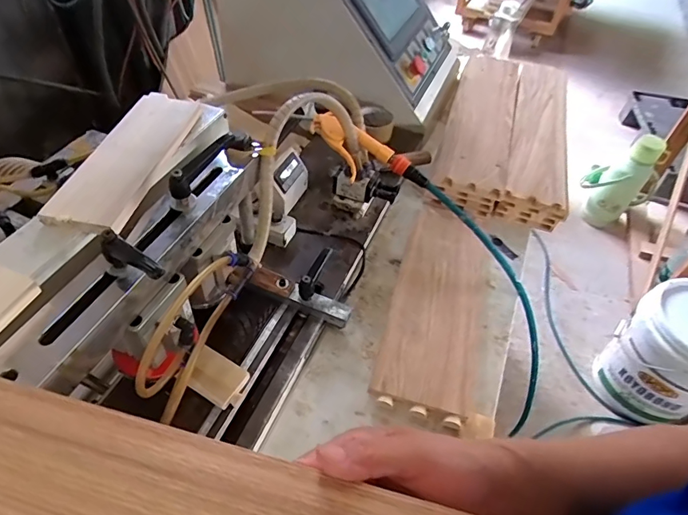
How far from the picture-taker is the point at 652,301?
58.22 inches

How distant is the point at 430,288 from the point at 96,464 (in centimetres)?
52.4

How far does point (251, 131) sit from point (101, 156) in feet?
1.615

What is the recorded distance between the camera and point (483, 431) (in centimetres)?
54.3

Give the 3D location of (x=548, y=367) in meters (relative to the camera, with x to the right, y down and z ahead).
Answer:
(0.739, 0.404, 1.693)

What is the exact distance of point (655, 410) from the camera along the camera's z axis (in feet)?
4.911

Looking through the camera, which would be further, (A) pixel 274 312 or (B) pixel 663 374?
(B) pixel 663 374

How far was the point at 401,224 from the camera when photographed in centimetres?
80.7

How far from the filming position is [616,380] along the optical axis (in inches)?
60.95

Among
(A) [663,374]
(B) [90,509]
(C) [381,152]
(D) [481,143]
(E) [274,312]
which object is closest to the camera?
(B) [90,509]

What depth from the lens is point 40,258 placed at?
407 millimetres

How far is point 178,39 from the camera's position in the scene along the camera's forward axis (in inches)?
61.13

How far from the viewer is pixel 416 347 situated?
23.78 inches

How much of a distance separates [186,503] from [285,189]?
1.814ft

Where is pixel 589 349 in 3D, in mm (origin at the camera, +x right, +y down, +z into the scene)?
(948, 359, 1818)

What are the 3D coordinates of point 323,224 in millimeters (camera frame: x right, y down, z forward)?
(-36, -57, 754)

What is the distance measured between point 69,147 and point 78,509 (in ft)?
1.989

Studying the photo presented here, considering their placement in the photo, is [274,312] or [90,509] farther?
[274,312]

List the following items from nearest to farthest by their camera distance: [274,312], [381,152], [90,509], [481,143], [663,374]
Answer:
[90,509] → [274,312] → [381,152] → [481,143] → [663,374]

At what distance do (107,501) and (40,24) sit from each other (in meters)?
1.847

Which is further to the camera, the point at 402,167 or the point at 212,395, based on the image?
the point at 402,167

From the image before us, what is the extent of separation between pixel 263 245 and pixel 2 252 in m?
0.282

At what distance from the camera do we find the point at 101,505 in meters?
0.218
